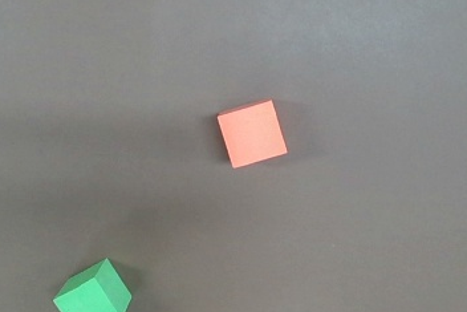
Input: Does moving the green cube at <92, 302> a short way to the left in the image take it farther from the orange cube at <251, 130>?
Output: Yes
Input: Which direction, left or right as seen in the image, should the green cube at <92, 302> be nudged to get it farther from the orange cube at <251, 130>?
Output: Left
Input: If you convert top-origin pixel y to y-up coordinates using y' = height - y, which has the smaller y', the orange cube at <251, 130> or the green cube at <92, 302>?
Output: The green cube
